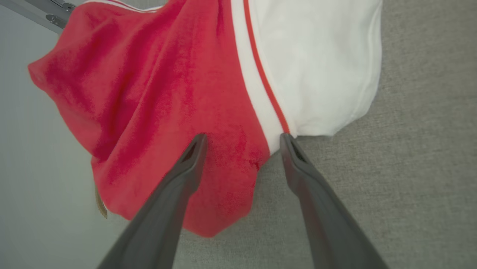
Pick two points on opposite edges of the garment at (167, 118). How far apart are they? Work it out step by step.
Real size ≈ 19.8 cm
Endpoints: (63, 118), (357, 118)
Apparent size = 357 − 63 = 294 px
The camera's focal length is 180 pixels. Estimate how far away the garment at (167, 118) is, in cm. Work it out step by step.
Depth = focal length × real size ÷ apparent size = 180 × 19.8 ÷ 294 = 12.1 cm
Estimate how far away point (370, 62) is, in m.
0.105
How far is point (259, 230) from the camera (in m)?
0.130
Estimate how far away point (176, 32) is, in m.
0.120
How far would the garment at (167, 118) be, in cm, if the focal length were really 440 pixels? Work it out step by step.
Depth = focal length × real size ÷ apparent size = 440 × 19.8 ÷ 294 = 29.6 cm
